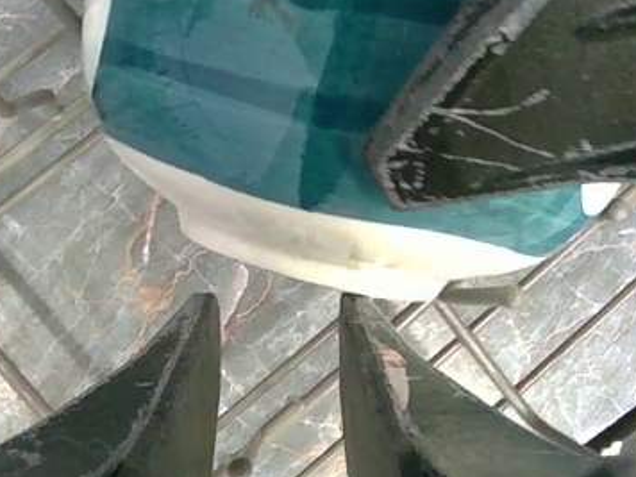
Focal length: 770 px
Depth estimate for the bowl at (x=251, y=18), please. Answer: About 111 mm
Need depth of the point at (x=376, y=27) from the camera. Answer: About 107 mm
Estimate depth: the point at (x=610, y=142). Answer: About 100 mm
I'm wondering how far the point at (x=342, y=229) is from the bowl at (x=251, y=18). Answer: About 34 mm
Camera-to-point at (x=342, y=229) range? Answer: About 120 mm
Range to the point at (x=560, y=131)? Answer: About 99 mm
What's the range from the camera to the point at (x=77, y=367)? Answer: About 252 mm
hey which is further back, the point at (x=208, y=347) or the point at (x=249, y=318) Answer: The point at (x=249, y=318)
